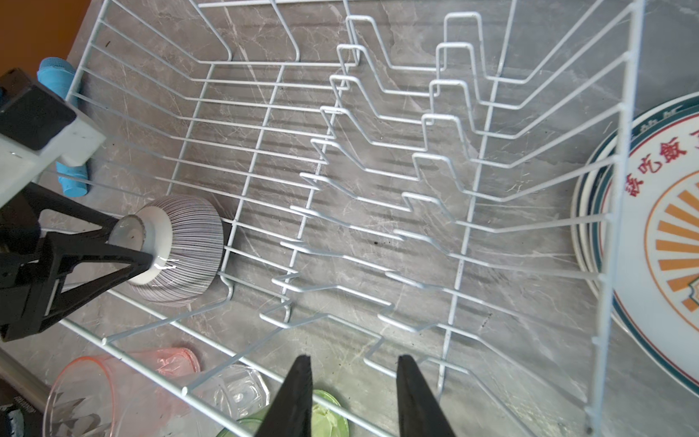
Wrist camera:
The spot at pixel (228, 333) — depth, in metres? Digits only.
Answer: 0.31
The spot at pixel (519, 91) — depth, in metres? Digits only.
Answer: 0.25
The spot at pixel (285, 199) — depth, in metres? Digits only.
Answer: 0.32
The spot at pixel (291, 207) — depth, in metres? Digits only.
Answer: 0.30
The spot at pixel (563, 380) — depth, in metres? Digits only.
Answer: 0.21
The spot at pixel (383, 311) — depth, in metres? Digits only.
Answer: 0.26
